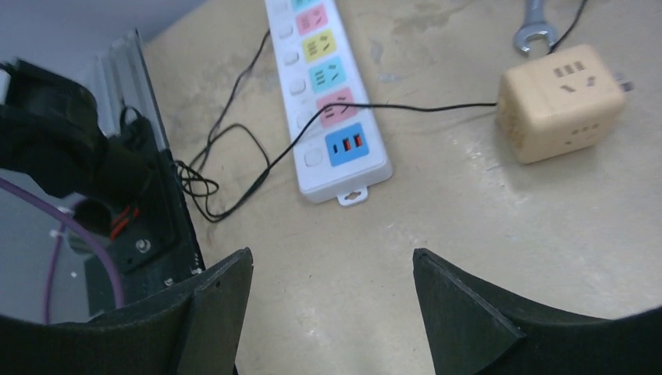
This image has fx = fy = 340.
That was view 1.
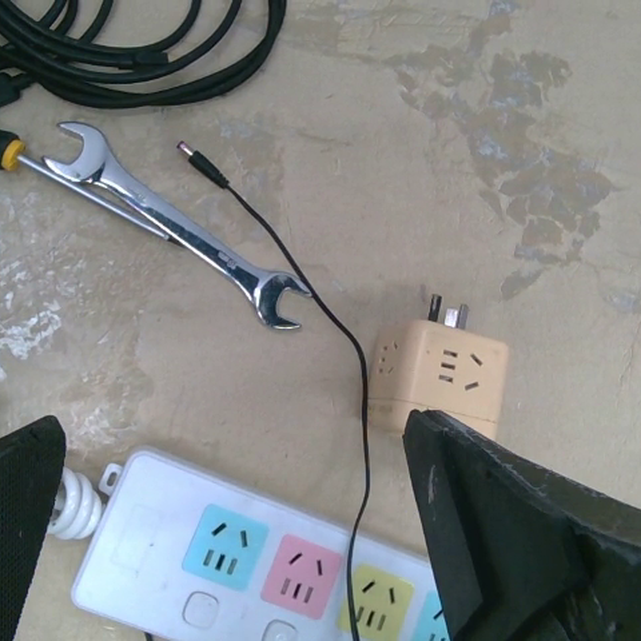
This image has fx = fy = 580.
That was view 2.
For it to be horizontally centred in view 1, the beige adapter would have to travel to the left.
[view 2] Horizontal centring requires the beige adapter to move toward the left.
